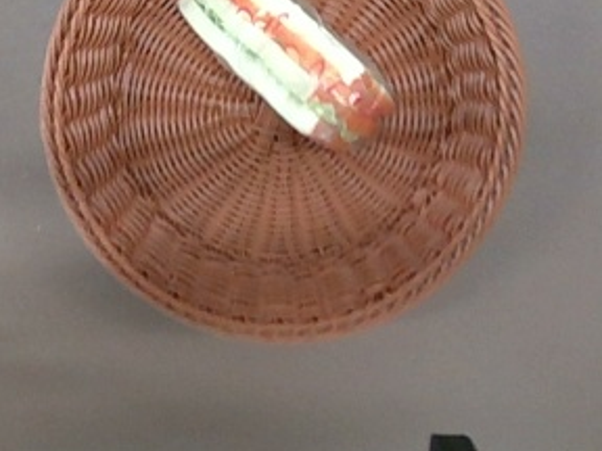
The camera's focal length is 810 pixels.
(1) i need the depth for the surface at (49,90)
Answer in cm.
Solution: 48.3 centimeters
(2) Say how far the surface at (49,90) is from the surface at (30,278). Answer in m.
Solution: 0.157 meters
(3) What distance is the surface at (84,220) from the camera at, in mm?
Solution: 511 millimeters
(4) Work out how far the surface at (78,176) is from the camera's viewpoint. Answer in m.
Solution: 0.507 meters
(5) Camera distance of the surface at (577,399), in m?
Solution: 0.612 meters
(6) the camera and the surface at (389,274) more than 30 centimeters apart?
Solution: yep
